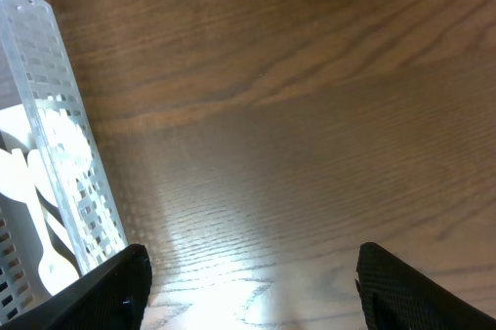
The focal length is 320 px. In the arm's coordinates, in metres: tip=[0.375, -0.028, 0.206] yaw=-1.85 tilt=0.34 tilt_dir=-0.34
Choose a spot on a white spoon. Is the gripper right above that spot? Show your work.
White spoon: at (2, 167)
Spot straight below the gripper: (244, 167)
Error right in the picture ≈ -0.224 m
Error up in the picture ≈ 0.001 m
Picture right, in the arm's axes = (cos(yaw), sin(yaw)) = (cos(-1.85), sin(-1.85)) = (-0.276, -0.961)
Picture up, in the arm's axes = (-sin(yaw), cos(yaw)) = (0.961, -0.276)
Move = error right × picture right + error up × picture up = -0.224 × (-0.276, -0.961) + 0.001 × (0.961, -0.276) = (0.063, 0.215) m
Goal = tip + move = (0.375, -0.028) + (0.063, 0.215) = (0.438, 0.187) m
Distance to move = √(0.063² + 0.215²) = 0.224 m
Lined up (within 0.02 m)? 0.224 ≥ 0.02, so no
